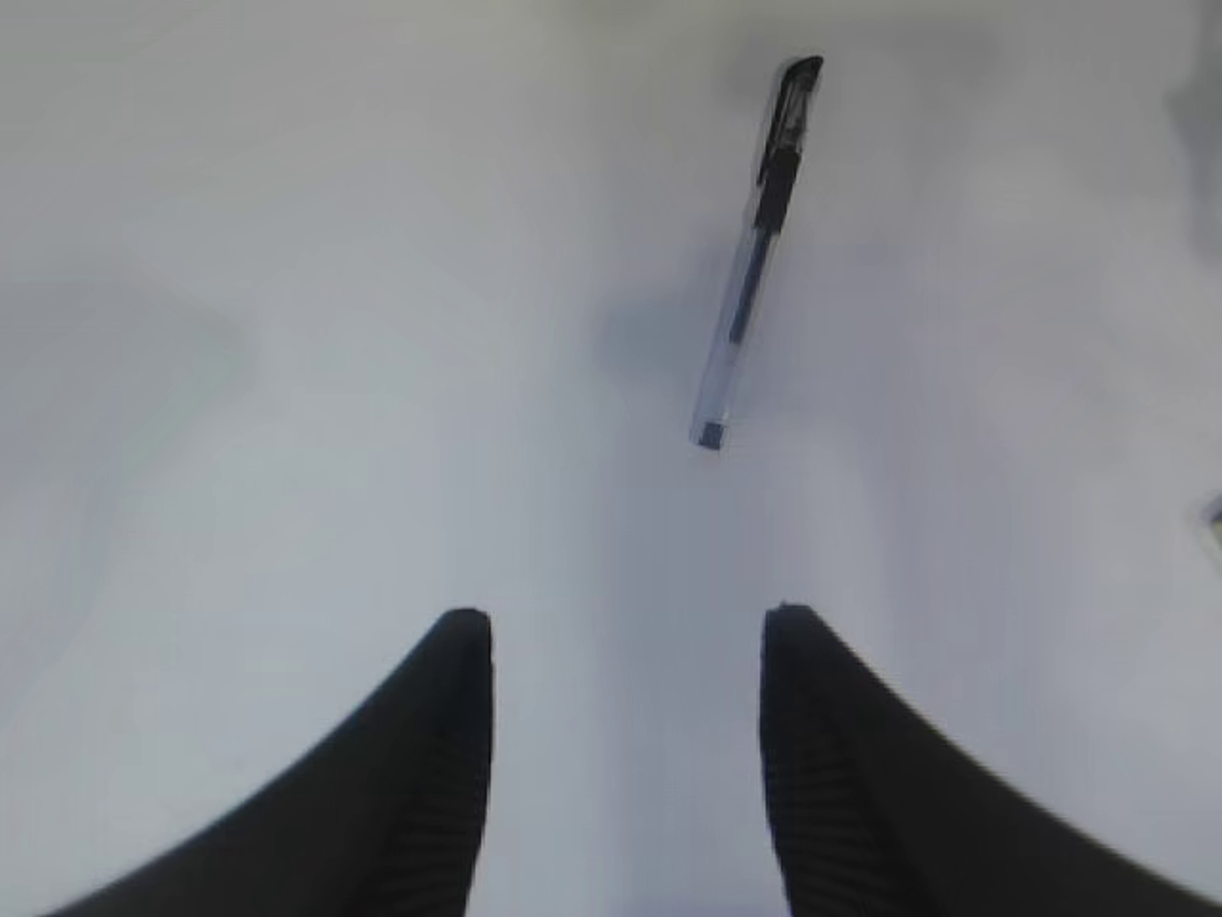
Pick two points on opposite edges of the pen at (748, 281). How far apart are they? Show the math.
True size ≈ 14.9 cm
Edges: (705, 448), (807, 58)
Size in the image = √((807 − 705)² + (448 − 58)²) = 403 px
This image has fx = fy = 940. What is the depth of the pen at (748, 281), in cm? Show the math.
Depth = focal length × true size ÷ size in the image = 940 × 14.9 ÷ 403 = 34.8 cm
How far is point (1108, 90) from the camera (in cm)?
37.5
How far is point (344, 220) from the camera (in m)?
0.322
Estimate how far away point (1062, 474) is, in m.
0.356
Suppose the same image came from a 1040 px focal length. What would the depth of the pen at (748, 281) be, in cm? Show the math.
Depth = focal length × true size ÷ size in the image = 1040 × 14.9 ÷ 403 = 38.5 cm
